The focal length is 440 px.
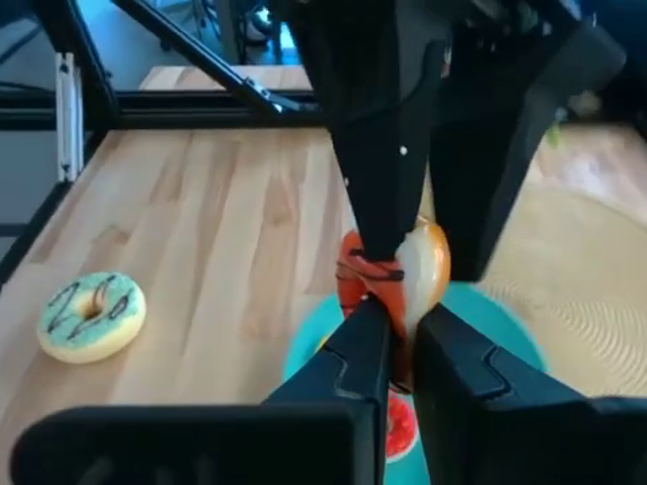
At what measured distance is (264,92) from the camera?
58.8 centimetres

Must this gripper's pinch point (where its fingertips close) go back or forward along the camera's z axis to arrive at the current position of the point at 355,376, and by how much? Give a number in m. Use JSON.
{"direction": "back", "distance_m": 0.043}

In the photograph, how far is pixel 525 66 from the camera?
120 mm

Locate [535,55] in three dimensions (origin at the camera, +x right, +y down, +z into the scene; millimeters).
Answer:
(60, -53, 118)

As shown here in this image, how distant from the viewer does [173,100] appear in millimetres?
639

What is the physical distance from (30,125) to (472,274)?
2.294 ft

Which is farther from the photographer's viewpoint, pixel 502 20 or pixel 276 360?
pixel 276 360

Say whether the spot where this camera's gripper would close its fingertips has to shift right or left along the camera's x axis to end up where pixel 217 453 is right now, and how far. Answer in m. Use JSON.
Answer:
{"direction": "left", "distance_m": 0.029}

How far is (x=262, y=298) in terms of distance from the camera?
41.5 cm

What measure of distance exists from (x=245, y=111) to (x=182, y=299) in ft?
1.003

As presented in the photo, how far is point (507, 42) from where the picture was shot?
12.8 cm

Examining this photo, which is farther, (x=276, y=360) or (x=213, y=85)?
(x=213, y=85)

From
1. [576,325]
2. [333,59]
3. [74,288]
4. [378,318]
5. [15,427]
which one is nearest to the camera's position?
[378,318]

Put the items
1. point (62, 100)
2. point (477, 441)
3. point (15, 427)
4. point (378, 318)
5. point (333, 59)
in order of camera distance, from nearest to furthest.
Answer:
1. point (477, 441)
2. point (378, 318)
3. point (333, 59)
4. point (15, 427)
5. point (62, 100)

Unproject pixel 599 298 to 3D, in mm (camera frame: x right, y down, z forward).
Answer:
(257, 52, 387)

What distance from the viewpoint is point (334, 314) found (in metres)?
0.372

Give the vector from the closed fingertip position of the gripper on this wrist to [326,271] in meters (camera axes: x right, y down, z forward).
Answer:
(-0.016, 0.010, 0.324)

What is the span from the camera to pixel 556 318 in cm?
37.5

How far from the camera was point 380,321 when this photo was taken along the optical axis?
0.284ft

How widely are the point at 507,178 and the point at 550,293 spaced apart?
12.84 inches

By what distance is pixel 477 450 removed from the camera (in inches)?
2.33

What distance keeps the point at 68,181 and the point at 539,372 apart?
1.966 ft

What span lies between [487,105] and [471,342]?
0.082 meters

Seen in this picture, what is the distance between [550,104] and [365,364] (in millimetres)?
99

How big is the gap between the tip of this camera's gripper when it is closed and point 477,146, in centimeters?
5.7

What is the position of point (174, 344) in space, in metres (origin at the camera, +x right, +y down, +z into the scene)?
(-0.126, 0.087, 0.388)

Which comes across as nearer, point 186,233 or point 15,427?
point 15,427
